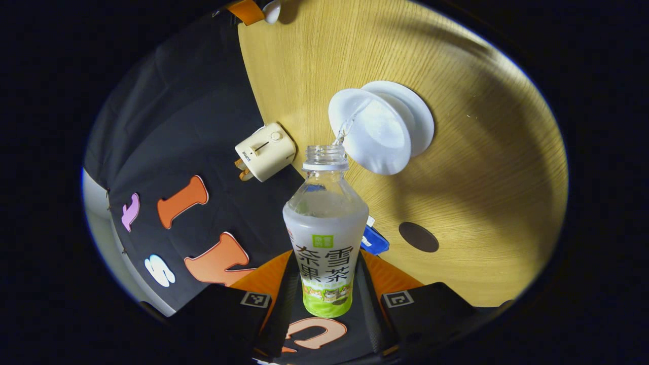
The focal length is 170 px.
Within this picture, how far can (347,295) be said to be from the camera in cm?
12.5

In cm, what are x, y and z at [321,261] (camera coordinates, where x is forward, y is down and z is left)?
(10.0, 5.8, 0.3)

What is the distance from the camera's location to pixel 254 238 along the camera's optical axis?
549 millimetres

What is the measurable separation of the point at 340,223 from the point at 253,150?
44.3 centimetres

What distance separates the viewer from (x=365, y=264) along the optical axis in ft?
0.37

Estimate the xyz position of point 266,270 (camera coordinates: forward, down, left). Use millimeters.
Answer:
(102, 72, 45)

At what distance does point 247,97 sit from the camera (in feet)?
2.34

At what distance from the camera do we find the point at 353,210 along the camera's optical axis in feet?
0.31

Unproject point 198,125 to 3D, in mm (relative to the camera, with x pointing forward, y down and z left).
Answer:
(614, -375, 689)

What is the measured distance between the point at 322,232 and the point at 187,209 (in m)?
0.77

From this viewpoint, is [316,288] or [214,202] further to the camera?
[214,202]

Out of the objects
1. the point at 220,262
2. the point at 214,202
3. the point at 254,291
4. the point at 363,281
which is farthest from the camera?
the point at 214,202

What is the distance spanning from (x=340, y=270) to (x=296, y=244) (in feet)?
0.13

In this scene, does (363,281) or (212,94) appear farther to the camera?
(212,94)

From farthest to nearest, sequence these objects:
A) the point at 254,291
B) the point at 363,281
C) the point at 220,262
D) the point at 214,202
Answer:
the point at 214,202 > the point at 220,262 > the point at 363,281 > the point at 254,291

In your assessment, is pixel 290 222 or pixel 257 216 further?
pixel 257 216

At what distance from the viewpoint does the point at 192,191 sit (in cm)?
57.4

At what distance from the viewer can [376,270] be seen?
102 mm

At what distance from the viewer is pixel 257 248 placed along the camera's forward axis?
0.53 m

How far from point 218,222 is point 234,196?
0.477ft

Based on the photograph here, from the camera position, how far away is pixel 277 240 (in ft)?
1.85

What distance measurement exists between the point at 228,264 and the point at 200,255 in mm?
145

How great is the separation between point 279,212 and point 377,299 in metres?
0.60
